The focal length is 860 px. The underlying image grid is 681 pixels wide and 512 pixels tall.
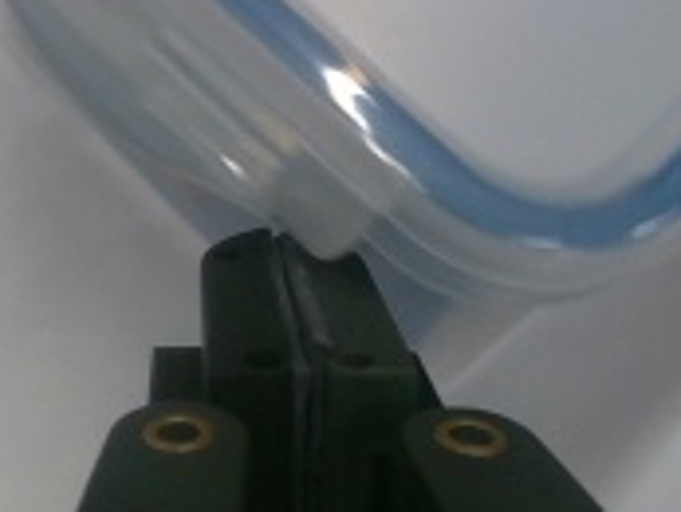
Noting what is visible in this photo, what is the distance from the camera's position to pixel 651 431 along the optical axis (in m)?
0.145

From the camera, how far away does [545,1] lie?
179mm

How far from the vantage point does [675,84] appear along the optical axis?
17.6 cm

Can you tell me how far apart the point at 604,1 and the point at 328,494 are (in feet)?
0.436

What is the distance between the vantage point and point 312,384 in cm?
8.7

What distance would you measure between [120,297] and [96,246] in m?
0.010

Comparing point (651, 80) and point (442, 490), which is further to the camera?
point (651, 80)

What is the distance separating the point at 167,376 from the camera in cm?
9.4

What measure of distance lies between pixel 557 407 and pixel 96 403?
7.4cm

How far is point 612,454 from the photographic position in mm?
142

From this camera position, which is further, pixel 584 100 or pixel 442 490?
pixel 584 100

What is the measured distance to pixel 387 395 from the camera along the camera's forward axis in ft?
0.282

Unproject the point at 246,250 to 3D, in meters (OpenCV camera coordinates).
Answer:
(-0.014, -0.001, 0.121)

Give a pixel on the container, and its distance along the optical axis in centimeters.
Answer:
[564,33], 17.7 centimeters

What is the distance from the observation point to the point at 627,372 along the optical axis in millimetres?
149

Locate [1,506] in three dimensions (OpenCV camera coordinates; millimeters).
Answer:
(-51, 37, 120)

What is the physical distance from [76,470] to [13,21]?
0.083 meters

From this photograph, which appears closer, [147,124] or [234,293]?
[234,293]
